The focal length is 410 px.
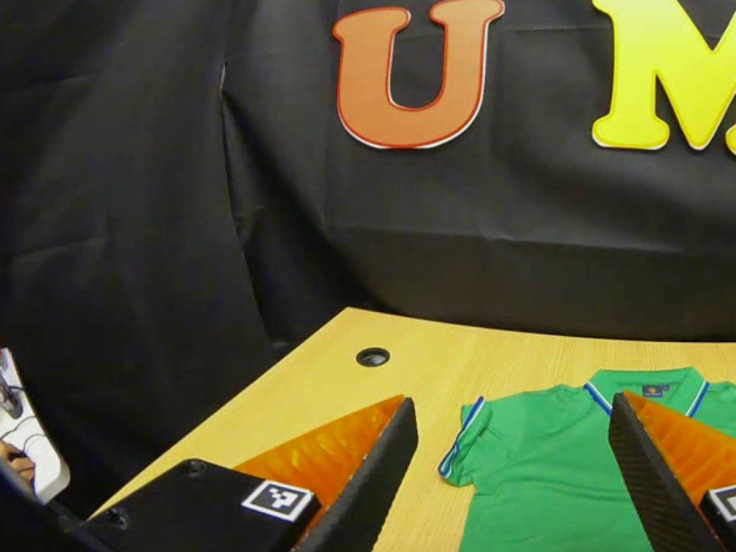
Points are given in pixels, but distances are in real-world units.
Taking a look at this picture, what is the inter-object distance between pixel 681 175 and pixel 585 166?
0.136 meters

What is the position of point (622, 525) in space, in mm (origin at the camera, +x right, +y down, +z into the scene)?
(183, 256, 230)

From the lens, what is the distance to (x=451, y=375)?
52.6 cm

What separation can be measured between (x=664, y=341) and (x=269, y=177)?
0.750 meters

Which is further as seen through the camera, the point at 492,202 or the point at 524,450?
the point at 492,202

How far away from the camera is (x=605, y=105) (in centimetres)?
40.9

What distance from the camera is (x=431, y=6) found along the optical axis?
47.9 cm

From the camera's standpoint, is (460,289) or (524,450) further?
(460,289)

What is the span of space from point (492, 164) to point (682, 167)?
26.9 centimetres

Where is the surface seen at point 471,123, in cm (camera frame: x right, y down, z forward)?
(13.6, -24.8, 51.7)

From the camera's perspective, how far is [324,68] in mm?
608

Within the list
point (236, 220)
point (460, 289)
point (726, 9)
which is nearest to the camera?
point (726, 9)

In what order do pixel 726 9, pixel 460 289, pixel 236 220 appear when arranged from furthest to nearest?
pixel 236 220, pixel 460 289, pixel 726 9

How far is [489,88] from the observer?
0.485m

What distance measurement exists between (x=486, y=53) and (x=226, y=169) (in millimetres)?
516

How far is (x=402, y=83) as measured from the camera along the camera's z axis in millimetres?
548

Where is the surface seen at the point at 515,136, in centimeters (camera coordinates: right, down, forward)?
(19.3, -22.0, 49.2)

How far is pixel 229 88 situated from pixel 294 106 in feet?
0.532

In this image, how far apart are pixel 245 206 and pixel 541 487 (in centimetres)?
68.8

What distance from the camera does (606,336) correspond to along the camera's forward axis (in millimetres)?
535

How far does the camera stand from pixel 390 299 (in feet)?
2.349

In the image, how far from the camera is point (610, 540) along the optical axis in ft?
0.728

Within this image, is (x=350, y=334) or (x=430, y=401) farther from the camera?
(x=350, y=334)
